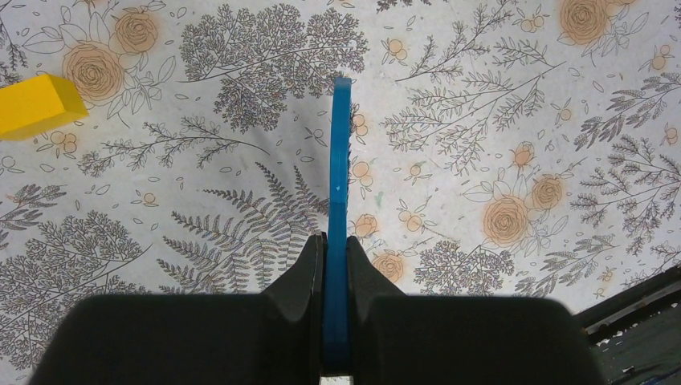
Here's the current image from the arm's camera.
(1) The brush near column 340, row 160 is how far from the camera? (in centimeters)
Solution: It's about 13.5 cm away.
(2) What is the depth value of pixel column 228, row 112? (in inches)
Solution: I'd say 9.8 in.
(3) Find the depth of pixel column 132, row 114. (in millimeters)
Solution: It's roughly 242 mm from the lens.
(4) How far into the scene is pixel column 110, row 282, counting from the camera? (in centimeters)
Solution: 25.4 cm from the camera.
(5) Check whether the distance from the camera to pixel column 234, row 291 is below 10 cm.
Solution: no
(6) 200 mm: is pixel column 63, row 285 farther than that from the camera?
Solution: yes
